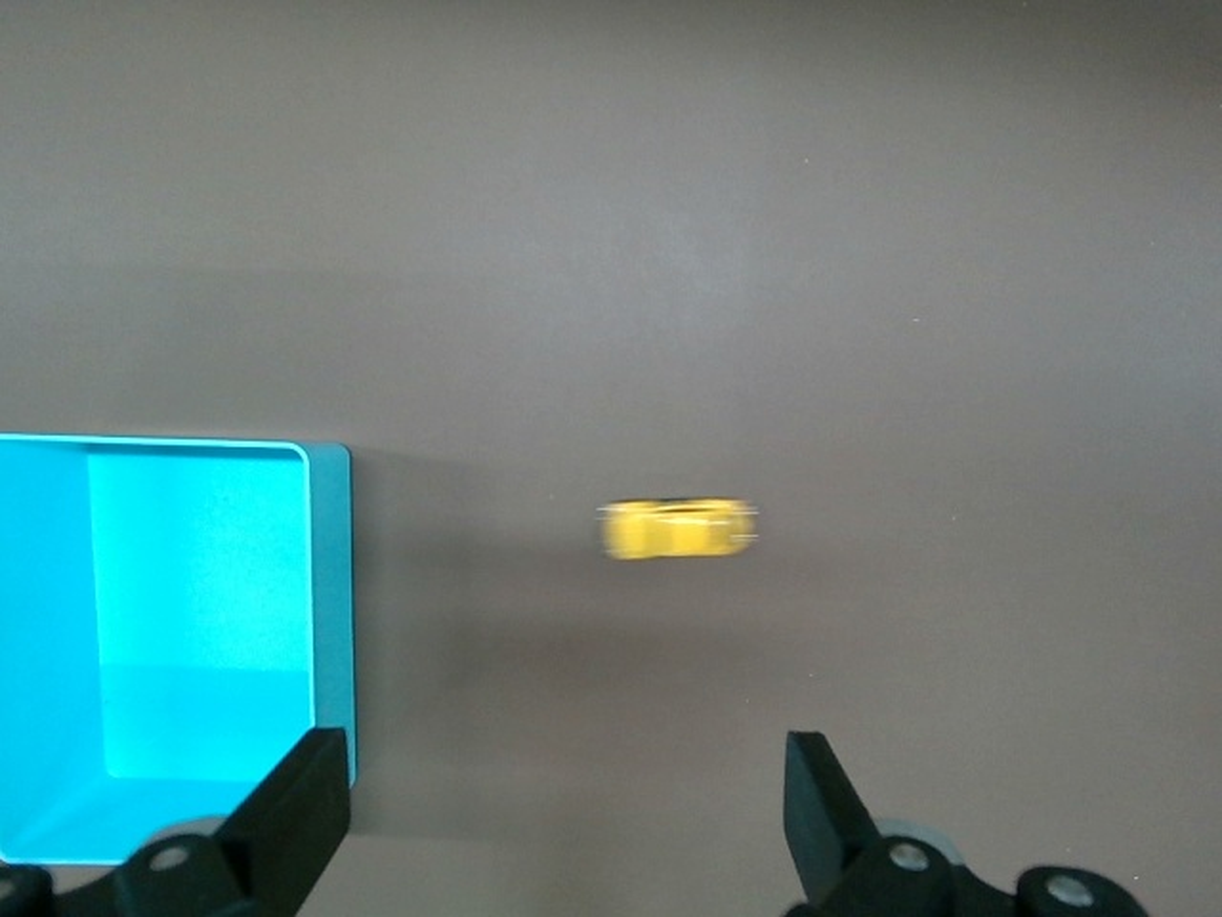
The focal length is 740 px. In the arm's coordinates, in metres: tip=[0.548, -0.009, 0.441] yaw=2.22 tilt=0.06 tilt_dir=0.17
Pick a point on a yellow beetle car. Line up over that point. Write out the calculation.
Yellow beetle car: at (711, 526)
Where the gripper would land: (620, 464)
Error right in the image ≈ 0.073 m
Error up in the image ≈ -0.050 m
Image right, in the arm's axes = (cos(yaw), sin(yaw)) = (cos(2.22), sin(2.22)) = (-0.605, 0.797)
Image up, in the arm's axes = (-sin(yaw), cos(yaw)) = (-0.797, -0.605)
Move = error right × image right + error up × image up = 0.073 × (-0.605, 0.797) + (-0.050) × (-0.797, -0.605) = (-0.004, 0.088) m
New position = tip + move = (0.548, -0.009) + (-0.004, 0.088) = (0.544, 0.079) m
Length of the move = √((-0.004)² + 0.088²) = 0.088 m
Lined up already (within 0.02 m)? 0.088 ≥ 0.02, so no
